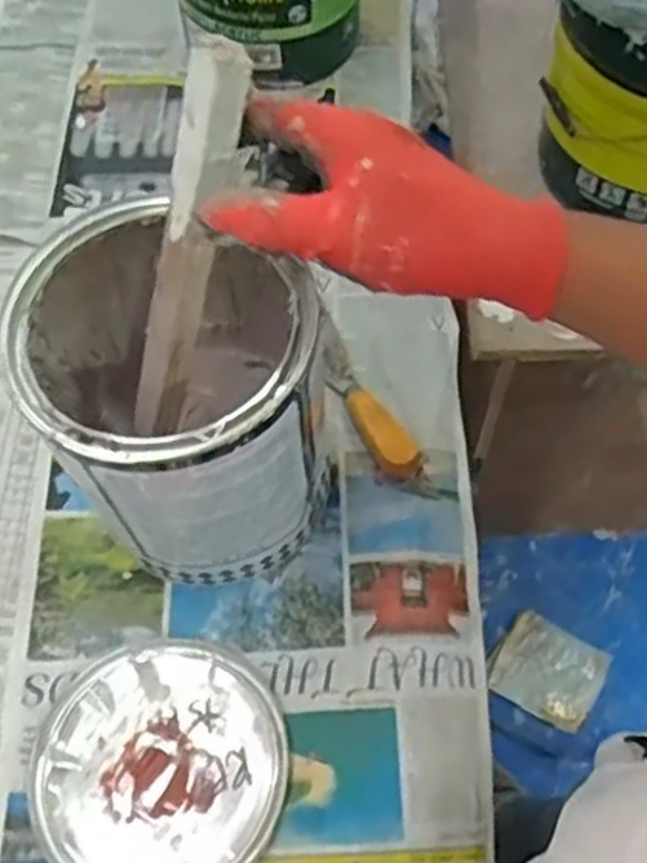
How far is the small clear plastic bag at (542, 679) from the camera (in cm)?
141.7
